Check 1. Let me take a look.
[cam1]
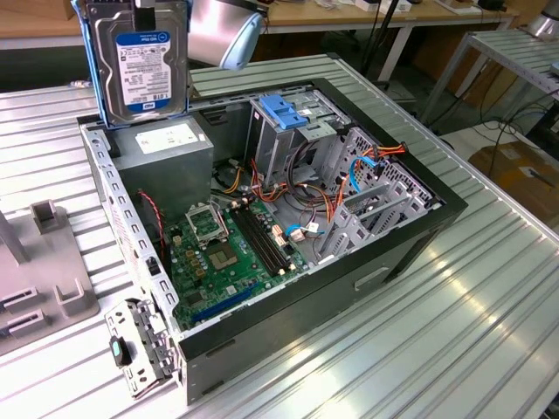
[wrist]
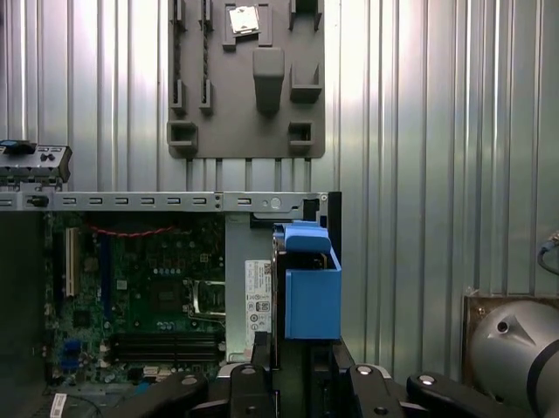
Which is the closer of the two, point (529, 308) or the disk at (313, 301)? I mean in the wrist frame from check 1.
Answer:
the disk at (313, 301)
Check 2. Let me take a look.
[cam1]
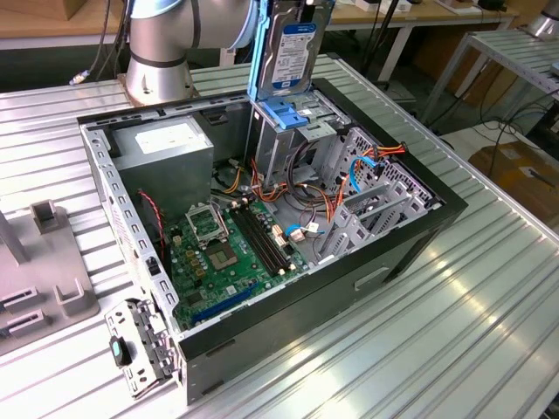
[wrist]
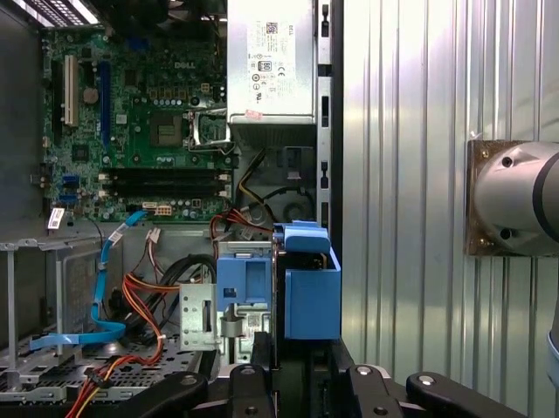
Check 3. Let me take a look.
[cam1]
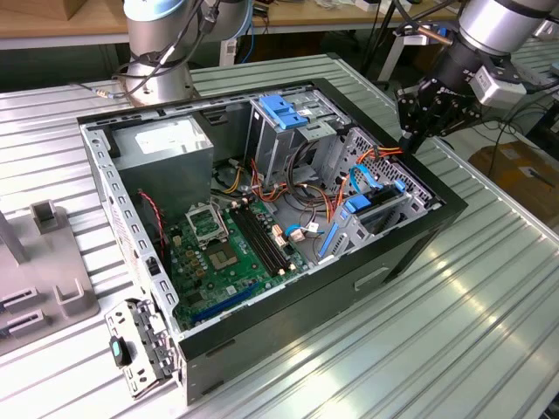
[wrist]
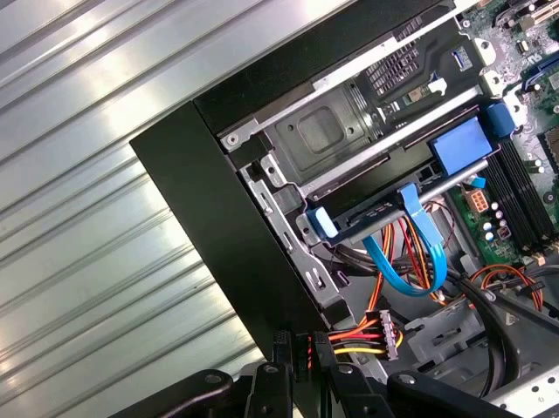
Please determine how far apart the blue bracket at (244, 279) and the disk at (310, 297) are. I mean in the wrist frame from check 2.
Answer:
17.5 centimeters
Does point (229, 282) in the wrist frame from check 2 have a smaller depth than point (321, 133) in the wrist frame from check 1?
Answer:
yes
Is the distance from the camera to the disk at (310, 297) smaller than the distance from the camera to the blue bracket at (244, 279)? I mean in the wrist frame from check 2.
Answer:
yes
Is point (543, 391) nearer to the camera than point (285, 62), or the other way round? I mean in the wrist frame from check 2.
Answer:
point (285, 62)
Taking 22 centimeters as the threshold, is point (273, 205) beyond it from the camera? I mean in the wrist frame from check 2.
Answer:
yes
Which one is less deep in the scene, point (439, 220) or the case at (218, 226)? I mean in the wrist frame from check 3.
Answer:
the case at (218, 226)
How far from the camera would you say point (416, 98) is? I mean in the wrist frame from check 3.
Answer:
25.0 centimeters
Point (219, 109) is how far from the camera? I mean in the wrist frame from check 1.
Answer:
45.8 centimeters
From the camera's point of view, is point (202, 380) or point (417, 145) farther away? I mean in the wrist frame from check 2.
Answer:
point (417, 145)
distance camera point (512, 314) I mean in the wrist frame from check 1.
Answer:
44.6 centimeters
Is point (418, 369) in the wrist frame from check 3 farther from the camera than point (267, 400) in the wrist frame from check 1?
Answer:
yes
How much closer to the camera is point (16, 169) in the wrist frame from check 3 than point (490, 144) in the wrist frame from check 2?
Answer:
13.2 centimeters
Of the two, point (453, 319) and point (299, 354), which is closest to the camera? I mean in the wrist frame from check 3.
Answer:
point (299, 354)
